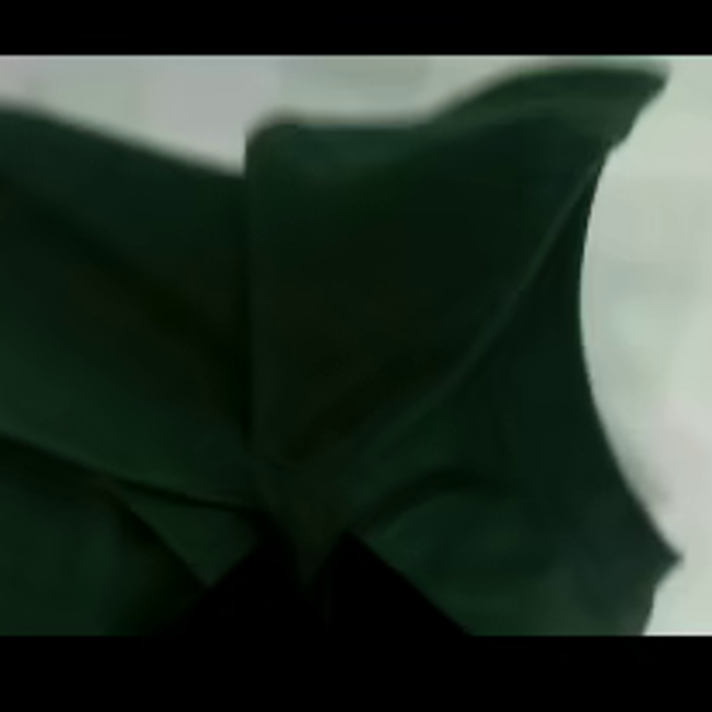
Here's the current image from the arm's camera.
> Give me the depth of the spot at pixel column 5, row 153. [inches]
roughly 8.6 in
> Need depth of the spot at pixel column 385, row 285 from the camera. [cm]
roughly 21.6 cm
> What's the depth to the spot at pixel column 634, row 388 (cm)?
roughly 22.7 cm
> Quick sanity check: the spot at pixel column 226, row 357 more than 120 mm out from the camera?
yes
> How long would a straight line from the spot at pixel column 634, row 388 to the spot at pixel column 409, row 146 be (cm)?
roughly 9.1 cm
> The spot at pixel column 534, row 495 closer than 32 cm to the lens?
yes
